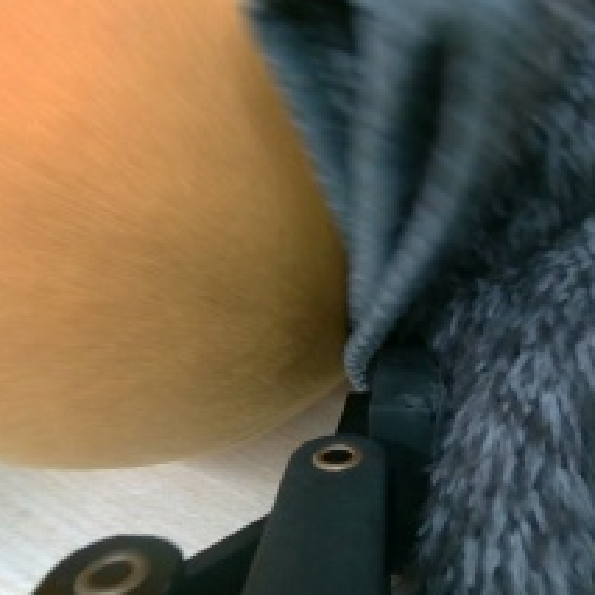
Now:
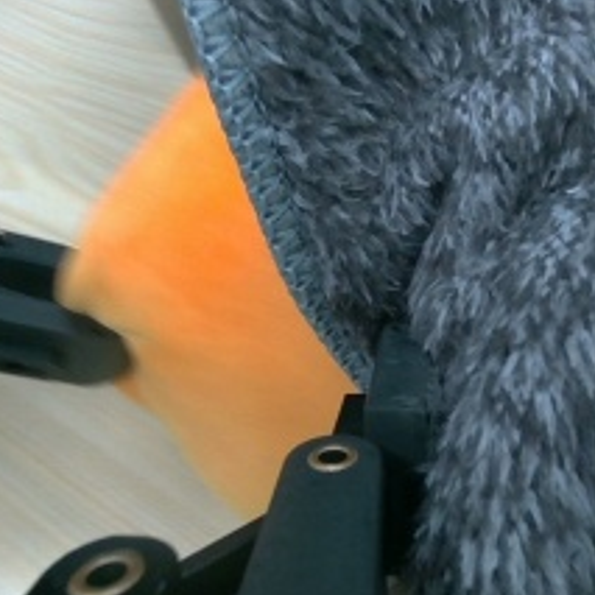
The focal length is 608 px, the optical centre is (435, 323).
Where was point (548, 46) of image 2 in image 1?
moved
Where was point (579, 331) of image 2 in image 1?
moved
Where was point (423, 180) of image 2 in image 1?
moved
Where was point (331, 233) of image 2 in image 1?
moved
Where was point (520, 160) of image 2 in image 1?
moved
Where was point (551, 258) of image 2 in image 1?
moved
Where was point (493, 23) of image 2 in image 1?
moved
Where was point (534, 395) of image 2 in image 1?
moved
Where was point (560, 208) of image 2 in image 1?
moved
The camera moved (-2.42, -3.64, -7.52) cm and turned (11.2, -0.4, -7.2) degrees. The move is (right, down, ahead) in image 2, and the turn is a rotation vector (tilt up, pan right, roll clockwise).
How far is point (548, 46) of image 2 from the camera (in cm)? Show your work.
Match in image 1: it moved, so can't triangulate
Depth by eye: about 9.2 cm
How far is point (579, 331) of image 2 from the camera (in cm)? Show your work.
Match in image 1: it moved, so can't triangulate
Depth by eye: about 7.9 cm
